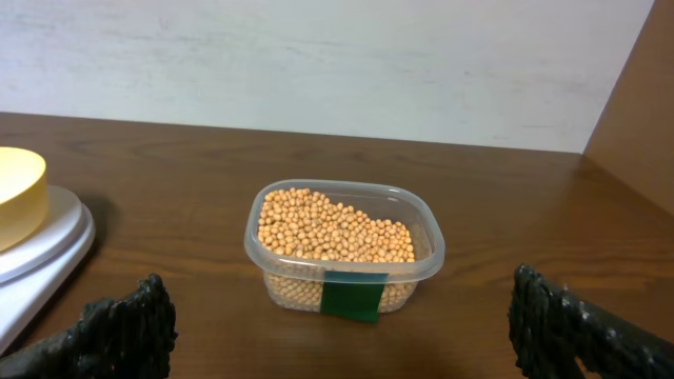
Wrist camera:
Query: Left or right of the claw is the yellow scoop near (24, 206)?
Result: Left.
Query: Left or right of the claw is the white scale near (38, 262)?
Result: Left.
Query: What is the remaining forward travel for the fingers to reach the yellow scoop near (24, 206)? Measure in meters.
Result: 0.159 m.
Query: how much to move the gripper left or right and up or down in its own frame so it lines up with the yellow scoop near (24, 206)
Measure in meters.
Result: Left by 0.241 m / down by 0.051 m.
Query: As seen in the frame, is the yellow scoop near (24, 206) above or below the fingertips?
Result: Above.
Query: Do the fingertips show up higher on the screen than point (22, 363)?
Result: Yes.
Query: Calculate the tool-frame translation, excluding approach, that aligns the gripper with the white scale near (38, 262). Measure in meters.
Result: Left by 0.235 m / down by 0.094 m.
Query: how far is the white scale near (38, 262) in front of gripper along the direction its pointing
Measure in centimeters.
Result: 14.6 cm.
